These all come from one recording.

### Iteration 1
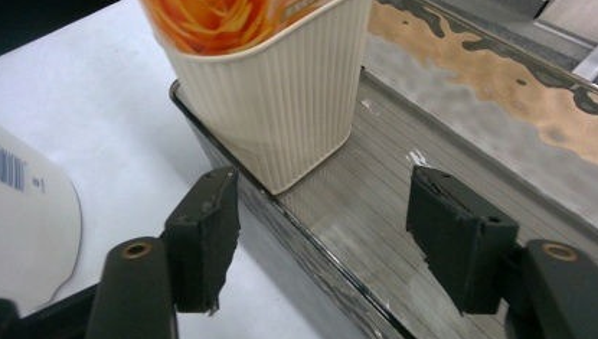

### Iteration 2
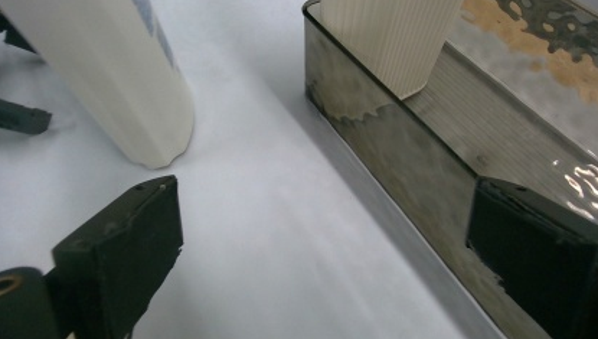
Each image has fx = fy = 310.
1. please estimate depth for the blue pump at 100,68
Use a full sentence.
The blue pump at 100,68 is at a depth of 0.154 meters.
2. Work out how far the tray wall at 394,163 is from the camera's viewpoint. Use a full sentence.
Judging by eye, the tray wall at 394,163 is 0.189 meters from the camera.
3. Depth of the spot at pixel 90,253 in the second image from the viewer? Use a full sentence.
The scene depth at the spot at pixel 90,253 in the second image is 0.057 meters.
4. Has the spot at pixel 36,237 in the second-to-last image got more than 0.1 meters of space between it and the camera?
Yes
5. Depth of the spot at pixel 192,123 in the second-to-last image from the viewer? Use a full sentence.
The depth of the spot at pixel 192,123 in the second-to-last image is 0.149 meters.
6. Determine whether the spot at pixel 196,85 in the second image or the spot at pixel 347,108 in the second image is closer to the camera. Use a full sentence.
Looking at the spot at pixel 196,85 in the second image and the spot at pixel 347,108 in the second image, what sits nearer the lens is the spot at pixel 347,108 in the second image.
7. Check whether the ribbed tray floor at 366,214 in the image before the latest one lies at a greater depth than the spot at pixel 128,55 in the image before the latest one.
No
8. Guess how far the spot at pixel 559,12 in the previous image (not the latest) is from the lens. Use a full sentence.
Looking through the camera, the spot at pixel 559,12 in the previous image (not the latest) is about 1.271 meters away.
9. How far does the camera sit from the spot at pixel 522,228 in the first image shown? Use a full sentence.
The spot at pixel 522,228 in the first image shown has a depth from the camera of 0.193 meters.
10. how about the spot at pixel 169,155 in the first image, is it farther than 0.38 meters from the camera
No
